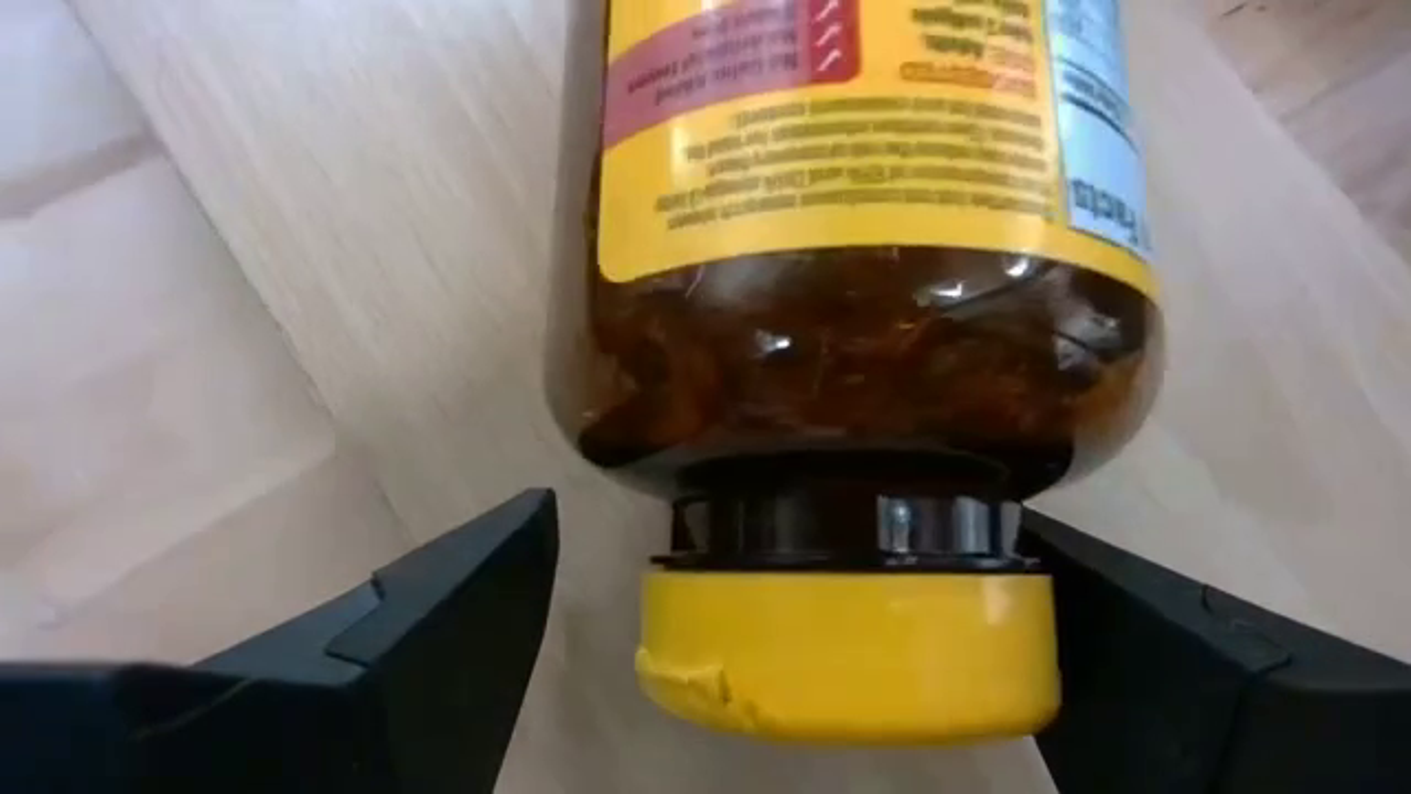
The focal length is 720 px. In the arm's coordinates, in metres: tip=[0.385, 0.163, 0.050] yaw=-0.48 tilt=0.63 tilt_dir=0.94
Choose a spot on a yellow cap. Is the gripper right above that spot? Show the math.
Yellow cap: at (810, 658)
Spot straight below the gripper: (776, 527)
Gap right in the picture ≈ -0.006 m, ignoring height (the point only appears right of the landing spot because of the viewpoint)
Gap up in the picture ≈ -0.015 m
Picture right, in the arm's axes = (cos(yaw), sin(yaw)) = (cos(-0.48), sin(-0.48)) = (0.887, -0.462)
Picture up, in the arm's axes = (-sin(yaw), cos(yaw)) = (0.462, 0.887)
Move = gap right × picture right + gap up × picture up = -0.006 × (0.887, -0.462) + (-0.015) × (0.462, 0.887) = (-0.012, -0.011) m
Target = tip + move = (0.385, 0.163) + (-0.012, -0.011) = (0.373, 0.152) m
Distance to move = √((-0.012)² + (-0.011)²) = 0.016 m
Lined up (within 0.02 m)? 0.016 < 0.02, so yes
